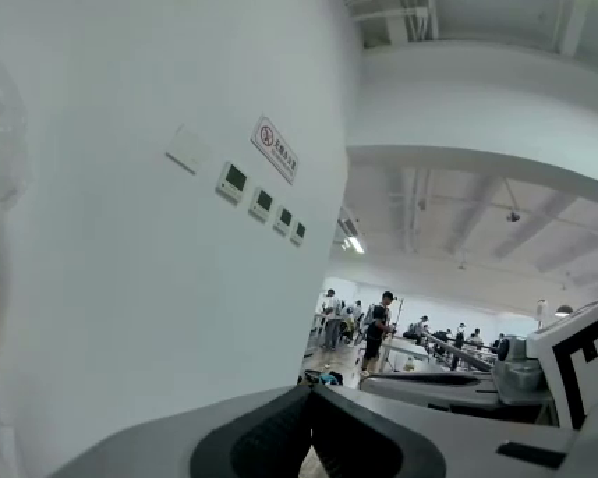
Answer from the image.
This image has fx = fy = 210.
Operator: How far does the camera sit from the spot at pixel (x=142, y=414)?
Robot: Roughly 326 mm
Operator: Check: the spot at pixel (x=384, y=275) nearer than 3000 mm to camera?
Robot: Nope
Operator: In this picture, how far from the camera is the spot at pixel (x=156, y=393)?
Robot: Roughly 371 mm
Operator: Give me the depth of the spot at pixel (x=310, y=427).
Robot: Roughly 80 mm
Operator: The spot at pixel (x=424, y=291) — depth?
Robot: Roughly 4376 mm
